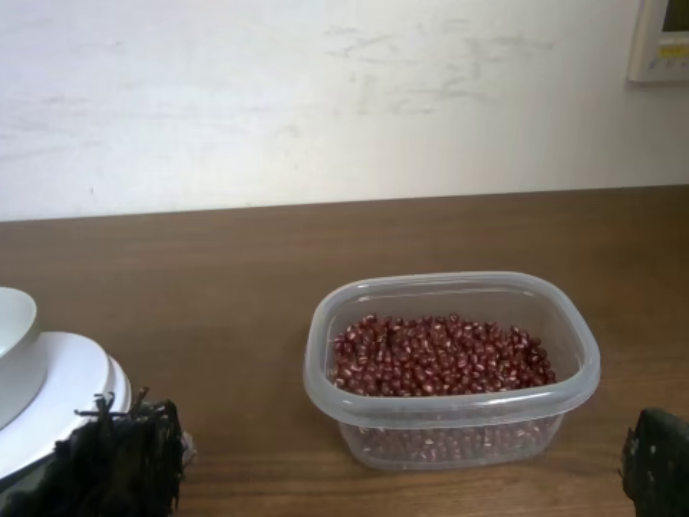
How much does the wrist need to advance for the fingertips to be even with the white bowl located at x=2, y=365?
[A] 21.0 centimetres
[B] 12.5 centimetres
[B]
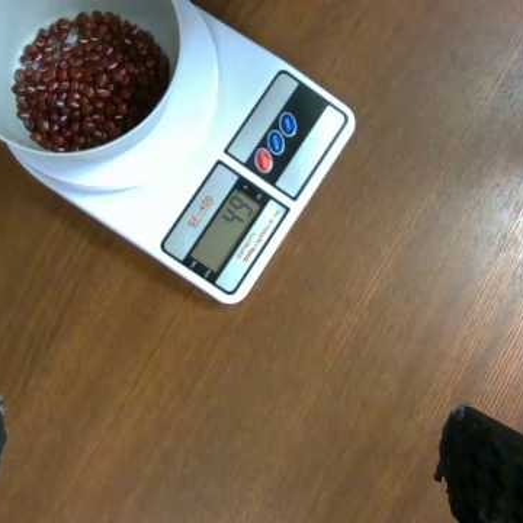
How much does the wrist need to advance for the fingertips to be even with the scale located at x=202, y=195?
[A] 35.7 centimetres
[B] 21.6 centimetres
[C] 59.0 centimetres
[B]
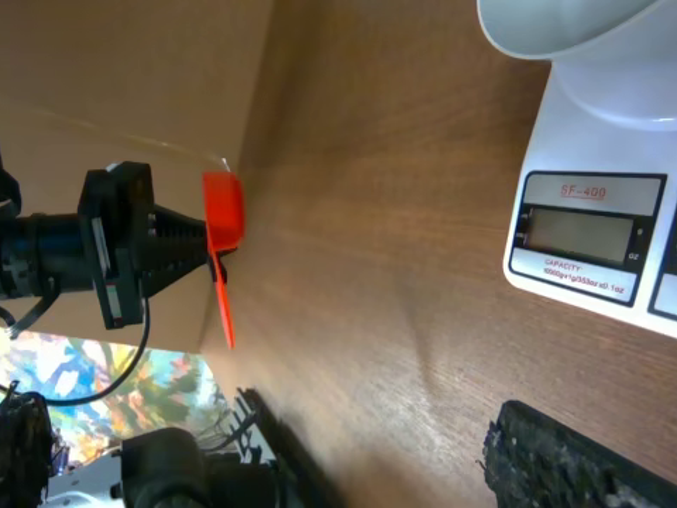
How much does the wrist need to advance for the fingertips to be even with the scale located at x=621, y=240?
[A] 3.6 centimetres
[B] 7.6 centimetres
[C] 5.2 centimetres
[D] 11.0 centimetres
[D]
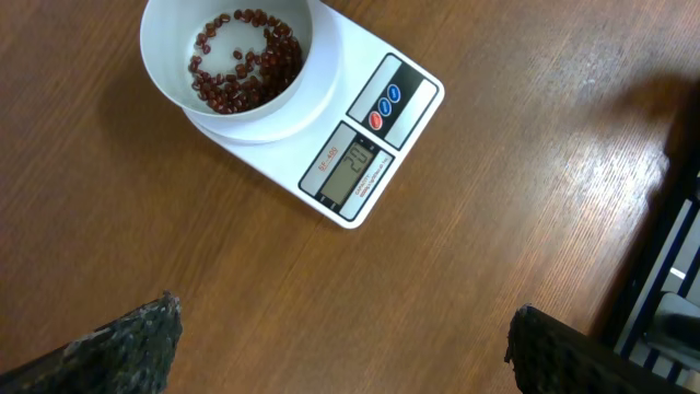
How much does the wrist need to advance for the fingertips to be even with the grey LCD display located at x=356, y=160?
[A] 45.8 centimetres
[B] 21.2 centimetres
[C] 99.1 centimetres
[B]
